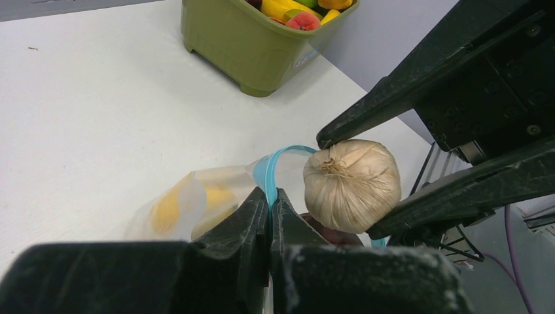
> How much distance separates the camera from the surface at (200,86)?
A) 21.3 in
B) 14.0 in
A
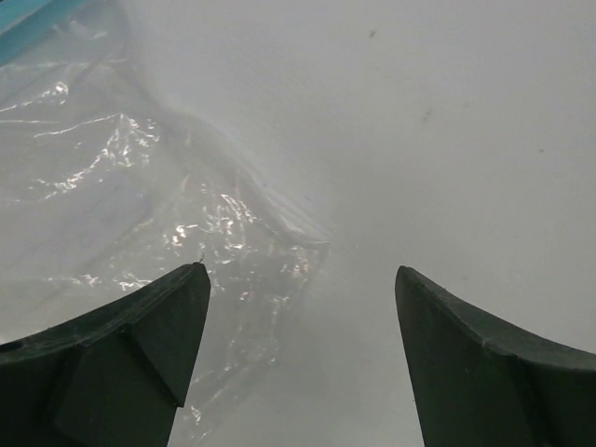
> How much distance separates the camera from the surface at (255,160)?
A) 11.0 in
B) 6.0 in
A
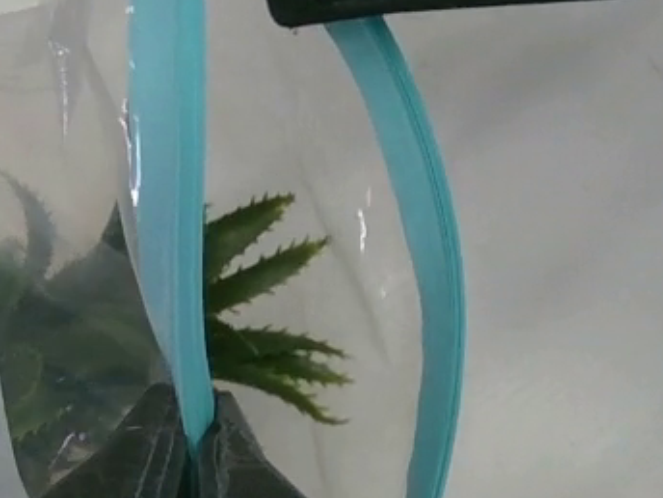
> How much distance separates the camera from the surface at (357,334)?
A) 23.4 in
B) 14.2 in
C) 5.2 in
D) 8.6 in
B
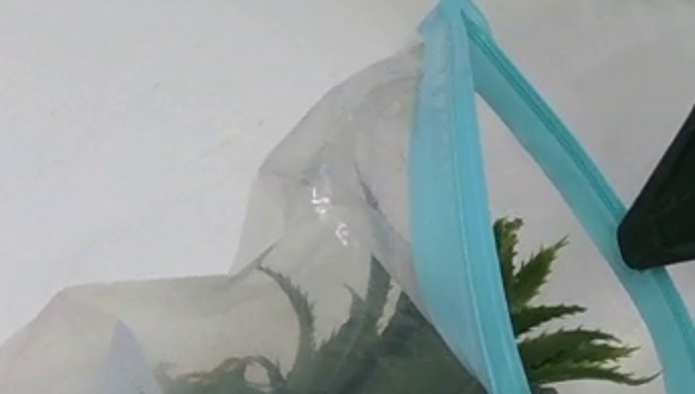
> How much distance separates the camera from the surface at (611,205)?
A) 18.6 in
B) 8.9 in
B
